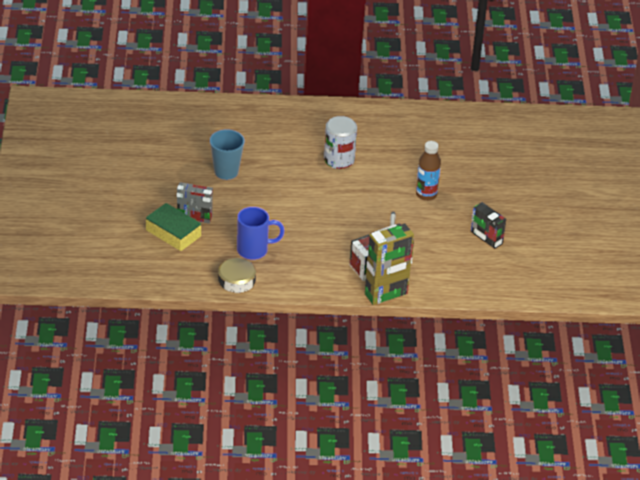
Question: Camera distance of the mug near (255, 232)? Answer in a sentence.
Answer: Looking through the camera, the mug near (255, 232) is about 16.1 ft away.

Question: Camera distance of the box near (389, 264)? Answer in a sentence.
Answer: Looking through the camera, the box near (389, 264) is about 15.7 ft away.

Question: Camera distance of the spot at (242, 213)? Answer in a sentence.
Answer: Looking through the camera, the spot at (242, 213) is about 16.2 ft away.

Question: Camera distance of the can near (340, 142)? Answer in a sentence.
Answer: Looking through the camera, the can near (340, 142) is about 16.9 ft away.

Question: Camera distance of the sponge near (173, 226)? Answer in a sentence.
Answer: Looking through the camera, the sponge near (173, 226) is about 16.3 ft away.

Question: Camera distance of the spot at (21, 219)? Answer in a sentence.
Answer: Looking through the camera, the spot at (21, 219) is about 16.5 ft away.

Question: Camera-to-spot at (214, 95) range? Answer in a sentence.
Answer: The distance from the camera to the spot at (214, 95) is 17.7 ft.

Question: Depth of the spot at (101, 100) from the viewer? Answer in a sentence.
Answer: Along the camera's viewing axis, the spot at (101, 100) is 17.6 ft out.

